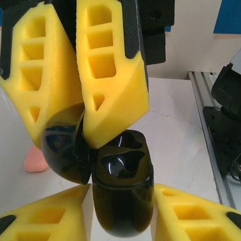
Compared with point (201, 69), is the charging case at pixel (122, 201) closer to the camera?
yep
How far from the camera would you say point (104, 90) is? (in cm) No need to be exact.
7 centimetres
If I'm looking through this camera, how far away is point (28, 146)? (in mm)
405 millimetres
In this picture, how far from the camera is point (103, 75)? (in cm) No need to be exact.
8 centimetres
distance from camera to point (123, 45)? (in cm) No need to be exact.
7 centimetres
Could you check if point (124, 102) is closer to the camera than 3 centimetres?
nope
